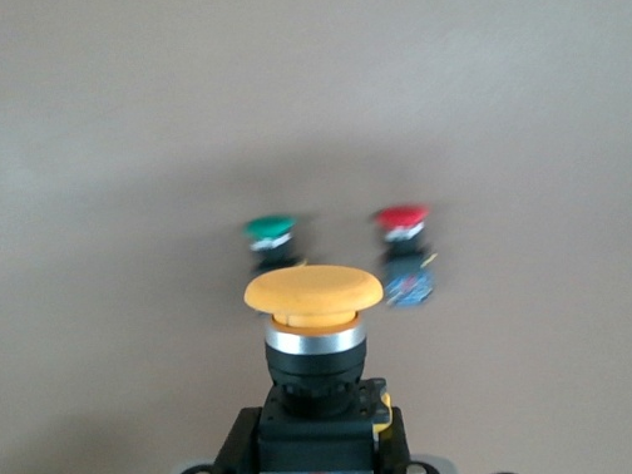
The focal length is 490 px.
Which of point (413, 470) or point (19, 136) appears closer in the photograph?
point (413, 470)

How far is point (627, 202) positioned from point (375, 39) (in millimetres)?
243

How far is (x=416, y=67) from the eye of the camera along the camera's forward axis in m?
0.38

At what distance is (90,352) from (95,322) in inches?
1.29

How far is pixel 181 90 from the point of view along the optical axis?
40.1 cm

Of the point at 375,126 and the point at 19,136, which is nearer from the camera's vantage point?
the point at 375,126

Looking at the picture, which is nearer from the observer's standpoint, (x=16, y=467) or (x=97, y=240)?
(x=97, y=240)

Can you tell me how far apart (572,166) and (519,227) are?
0.209 ft

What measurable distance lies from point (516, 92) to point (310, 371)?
0.32m

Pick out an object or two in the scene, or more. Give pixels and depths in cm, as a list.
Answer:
- yellow cap (312,292): 14.0 cm

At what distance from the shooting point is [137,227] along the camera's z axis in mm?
434

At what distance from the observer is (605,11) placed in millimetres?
350

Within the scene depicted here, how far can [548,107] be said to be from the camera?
37.0cm

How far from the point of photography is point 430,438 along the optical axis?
45.4cm

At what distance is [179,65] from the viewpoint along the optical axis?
0.40m

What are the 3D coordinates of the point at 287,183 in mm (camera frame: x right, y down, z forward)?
(-23, -44, 409)

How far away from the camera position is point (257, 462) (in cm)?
14.4

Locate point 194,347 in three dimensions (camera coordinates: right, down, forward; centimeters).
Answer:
(-11.2, 10.4, 45.7)
